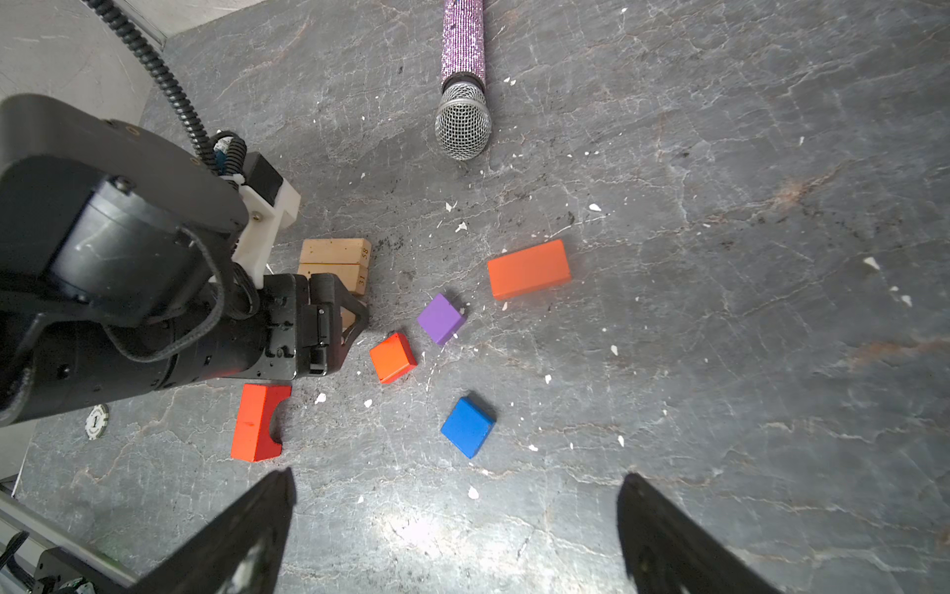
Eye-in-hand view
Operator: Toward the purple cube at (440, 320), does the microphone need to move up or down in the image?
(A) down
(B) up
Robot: A
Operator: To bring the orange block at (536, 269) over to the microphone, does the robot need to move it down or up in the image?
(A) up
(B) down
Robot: A
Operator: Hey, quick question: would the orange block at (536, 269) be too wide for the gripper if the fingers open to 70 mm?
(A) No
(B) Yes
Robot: A
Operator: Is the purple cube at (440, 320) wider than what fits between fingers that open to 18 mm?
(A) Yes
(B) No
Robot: A
